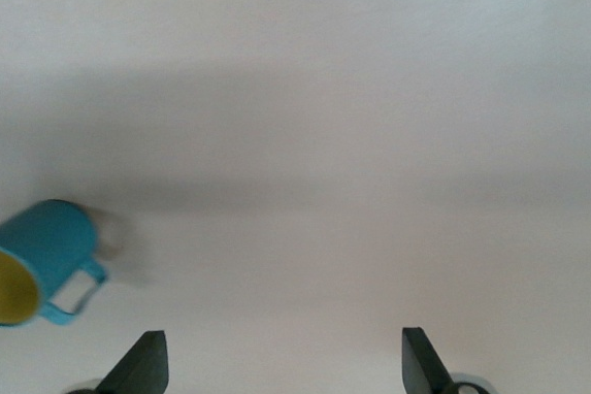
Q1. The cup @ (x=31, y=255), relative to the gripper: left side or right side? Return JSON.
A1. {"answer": "left"}

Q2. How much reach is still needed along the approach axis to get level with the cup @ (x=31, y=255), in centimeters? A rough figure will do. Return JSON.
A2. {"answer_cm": 16}

